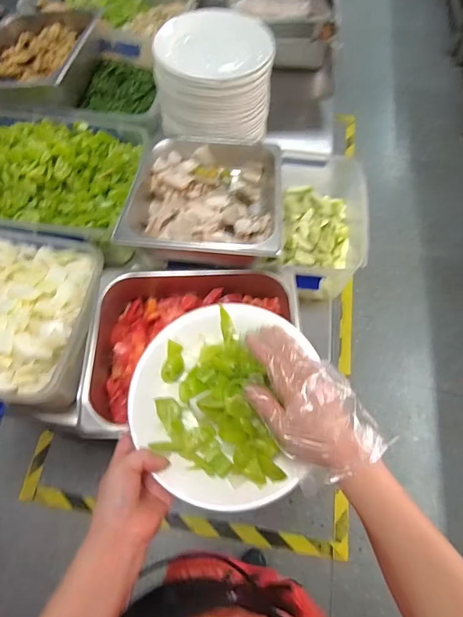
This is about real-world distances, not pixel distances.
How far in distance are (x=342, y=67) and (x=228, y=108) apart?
2066mm

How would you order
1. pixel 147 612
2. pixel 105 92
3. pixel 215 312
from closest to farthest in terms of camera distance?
pixel 215 312 < pixel 147 612 < pixel 105 92

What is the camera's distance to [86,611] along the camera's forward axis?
0.374 meters

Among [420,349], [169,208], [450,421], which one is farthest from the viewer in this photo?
[420,349]

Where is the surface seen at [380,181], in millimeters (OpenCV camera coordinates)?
(950, -815, 2509)

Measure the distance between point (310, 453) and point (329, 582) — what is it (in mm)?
1295

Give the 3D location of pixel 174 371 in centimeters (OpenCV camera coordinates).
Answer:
(-7.0, 7.6, 48.9)

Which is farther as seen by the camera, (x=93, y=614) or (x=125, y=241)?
(x=125, y=241)

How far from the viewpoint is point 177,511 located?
4.996ft

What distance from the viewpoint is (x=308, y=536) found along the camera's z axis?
1.450 meters

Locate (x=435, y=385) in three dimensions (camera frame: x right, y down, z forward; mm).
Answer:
(883, 330, 1737)

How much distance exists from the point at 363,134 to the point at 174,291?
2.240m

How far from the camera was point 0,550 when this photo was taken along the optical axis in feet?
5.193

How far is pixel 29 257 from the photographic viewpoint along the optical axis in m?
0.768

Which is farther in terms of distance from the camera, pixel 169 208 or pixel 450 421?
pixel 450 421

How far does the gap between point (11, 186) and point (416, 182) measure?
2.393m

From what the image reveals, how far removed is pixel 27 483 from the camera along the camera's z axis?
163.8 centimetres

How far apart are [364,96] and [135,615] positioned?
8.779 ft

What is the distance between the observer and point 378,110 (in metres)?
2.363

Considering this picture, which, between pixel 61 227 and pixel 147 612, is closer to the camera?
pixel 147 612

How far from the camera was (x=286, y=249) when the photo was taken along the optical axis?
0.873m

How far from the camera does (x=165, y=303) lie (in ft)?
2.394

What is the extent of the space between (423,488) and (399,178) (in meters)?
1.796
